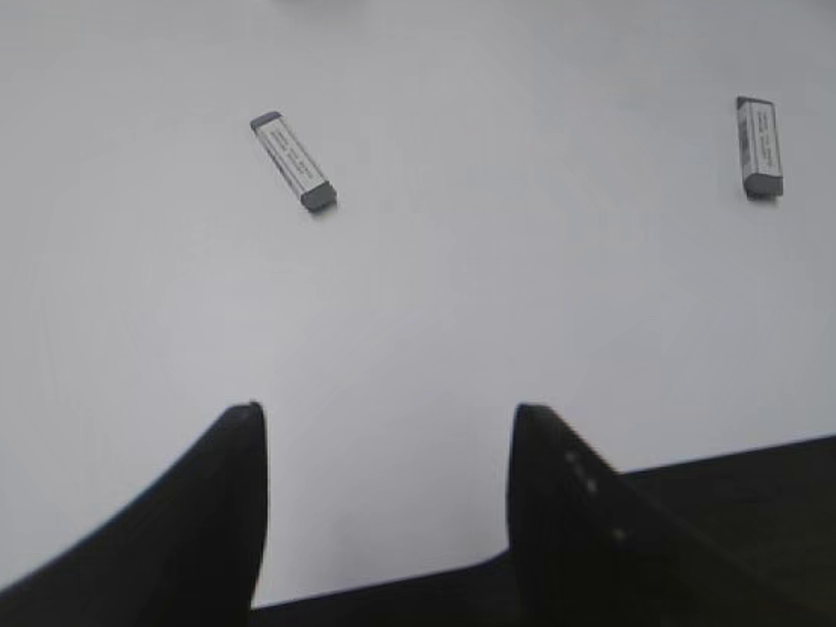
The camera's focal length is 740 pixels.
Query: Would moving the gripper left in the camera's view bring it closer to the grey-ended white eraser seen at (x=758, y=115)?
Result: no
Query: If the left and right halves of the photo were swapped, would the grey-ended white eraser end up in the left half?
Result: yes
